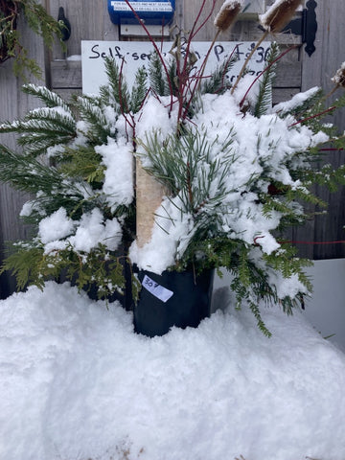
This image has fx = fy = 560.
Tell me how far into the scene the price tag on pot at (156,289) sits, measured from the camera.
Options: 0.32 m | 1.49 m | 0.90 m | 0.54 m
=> 1.49 m
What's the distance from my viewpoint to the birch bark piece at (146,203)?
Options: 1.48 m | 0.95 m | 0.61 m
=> 1.48 m
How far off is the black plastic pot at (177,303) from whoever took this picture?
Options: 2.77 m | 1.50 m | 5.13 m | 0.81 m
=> 1.50 m
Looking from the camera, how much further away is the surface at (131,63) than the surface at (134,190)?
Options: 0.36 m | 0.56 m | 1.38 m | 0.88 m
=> 0.56 m
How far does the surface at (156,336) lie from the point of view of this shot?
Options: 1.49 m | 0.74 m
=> 1.49 m
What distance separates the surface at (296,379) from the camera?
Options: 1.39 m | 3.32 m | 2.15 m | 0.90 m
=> 1.39 m
